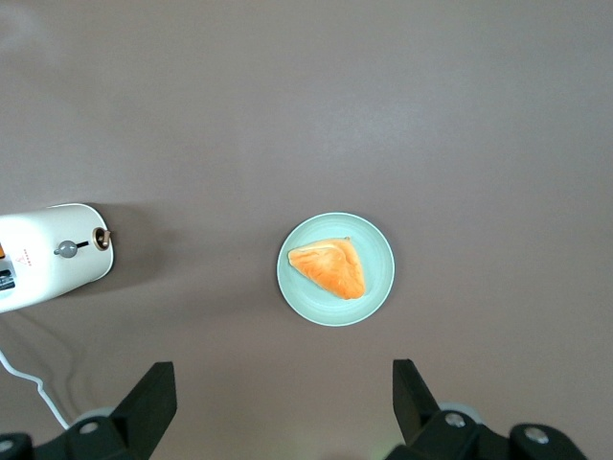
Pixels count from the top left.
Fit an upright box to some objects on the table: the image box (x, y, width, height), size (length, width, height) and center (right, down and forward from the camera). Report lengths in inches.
light green plate: [277, 213, 118, 114]; [7.8, 7.7, 0.7]; [2.0, 2.7, 25.3] in

